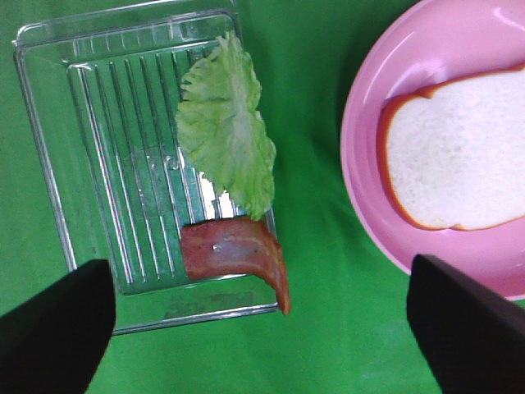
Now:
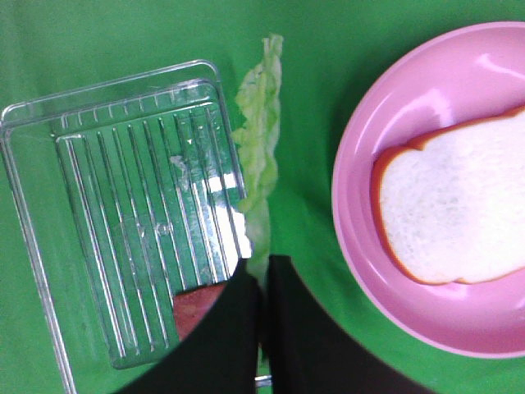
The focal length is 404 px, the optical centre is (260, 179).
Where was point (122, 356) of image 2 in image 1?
[129, 283]
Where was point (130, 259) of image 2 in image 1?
[140, 190]
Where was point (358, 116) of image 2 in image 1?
[373, 59]
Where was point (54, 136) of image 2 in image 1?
[66, 63]
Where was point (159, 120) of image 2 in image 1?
[172, 54]
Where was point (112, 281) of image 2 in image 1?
[122, 211]
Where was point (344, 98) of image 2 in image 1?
[360, 42]
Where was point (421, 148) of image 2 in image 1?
[429, 97]
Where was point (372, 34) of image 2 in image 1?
out of view
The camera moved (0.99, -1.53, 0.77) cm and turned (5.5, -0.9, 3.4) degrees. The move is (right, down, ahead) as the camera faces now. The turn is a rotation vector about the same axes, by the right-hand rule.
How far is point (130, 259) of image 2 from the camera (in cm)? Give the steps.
Match in image 1: (140, 190)
Lens distortion: small
Without the rotation = (140, 190) rotated by (-5.5, 0.9, -3.4) degrees = (148, 236)
Shift in y = 236 - 259 = -23 px
Pixels from centre = 236 - 179 = 57 px
Depth = (focal length * move down - pixels from centre * move ahead) / shift = (404 * (-1.53) - 57 * 0.77) / (-23) = (-618.12 - 43.89) / (-23) = -662.01 / (-23) = 28.8 cm
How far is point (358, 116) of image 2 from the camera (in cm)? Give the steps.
Match in image 1: (373, 59)
Lens distortion: small
Without the rotation = (373, 59) rotated by (-5.5, 0.9, -3.4) degrees = (371, 93)
Shift in y = 93 - 116 = -23 px
Pixels from centre = 93 - 179 = -86 px
Depth = (focal length * move down - pixels from centre * move ahead) / shift = (404 * (-1.53) - (-86) * 0.77) / (-23) = (-618.12 - (-66.22)) / (-23) = -551.9 / (-23) = 24.0 cm
